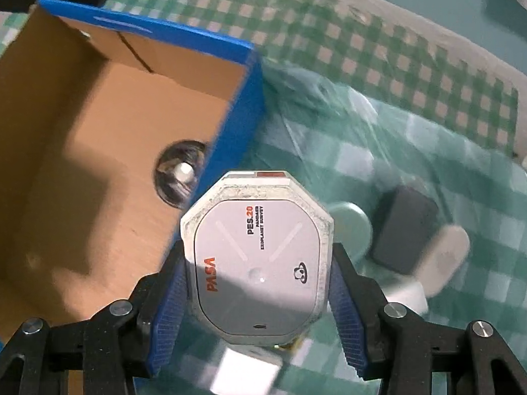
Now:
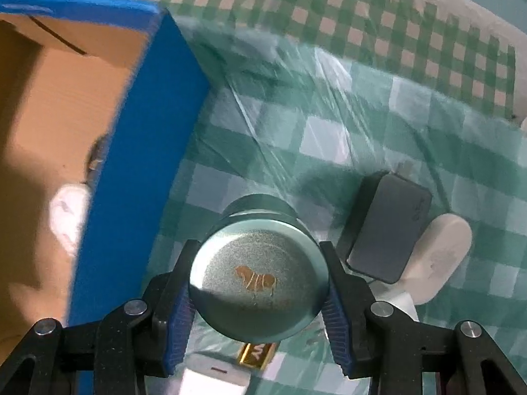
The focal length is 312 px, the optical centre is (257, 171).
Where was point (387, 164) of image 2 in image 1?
[402, 182]
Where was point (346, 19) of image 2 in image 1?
[366, 60]
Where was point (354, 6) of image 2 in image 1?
[374, 49]
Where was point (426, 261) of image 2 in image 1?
[433, 259]
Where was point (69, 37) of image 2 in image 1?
[147, 56]
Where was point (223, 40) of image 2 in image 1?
[275, 74]
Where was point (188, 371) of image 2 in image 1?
[229, 351]
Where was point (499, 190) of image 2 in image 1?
[492, 208]
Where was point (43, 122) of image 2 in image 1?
[107, 126]
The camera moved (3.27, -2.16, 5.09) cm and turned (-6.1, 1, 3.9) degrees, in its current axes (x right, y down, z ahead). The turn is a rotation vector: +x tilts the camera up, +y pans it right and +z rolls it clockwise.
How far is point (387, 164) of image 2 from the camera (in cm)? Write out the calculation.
In image 1: (402, 182)
Lens distortion: too large to triangulate
Depth by eye ≈ 21.8 cm
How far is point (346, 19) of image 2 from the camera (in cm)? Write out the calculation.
In image 1: (366, 60)
Lens distortion: too large to triangulate
Depth by eye ≈ 56.9 cm
